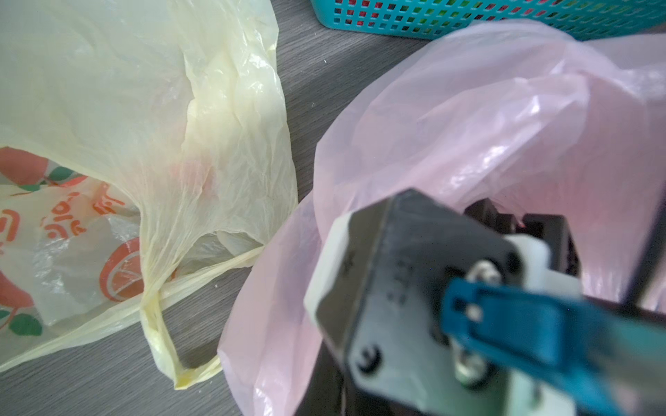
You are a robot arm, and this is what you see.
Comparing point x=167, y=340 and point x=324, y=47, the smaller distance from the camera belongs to point x=167, y=340.
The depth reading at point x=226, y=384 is 7.9 inches.
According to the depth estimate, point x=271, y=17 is 7.0 inches from the camera.
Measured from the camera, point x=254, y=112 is 7.2 inches away.
